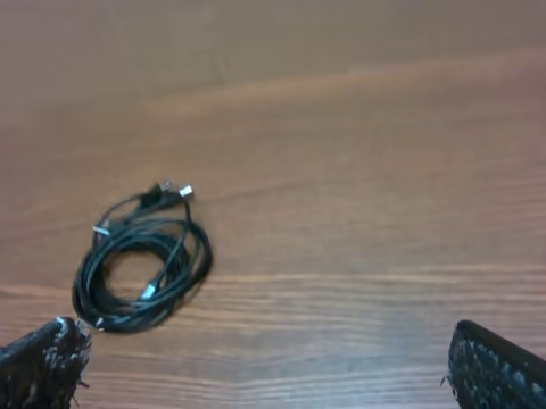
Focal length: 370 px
What's the distance to pixel <105, 46> from the camera position, in inches? Spell it out. Answer: Twenty-three inches.
What is the depth separation between pixel <435, 117> and pixel <345, 84>, the farther of the two, in inches? Spell it out. Answer: Four inches.
how far pixel <138, 263> from pixel <388, 370>
(Unit: inches) Spell it out. Answer: Ten inches.
Let me know the depth of pixel <388, 370>. (Unit: inches) Spell it out. Answer: Ten inches.
Seen from the camera, which is farther off, pixel <519, 107> or the coil at <145, 273>? Answer: Pixel <519, 107>.
Could you check if pixel <16, 156> is closer to the camera than 12 inches? Answer: Nope.
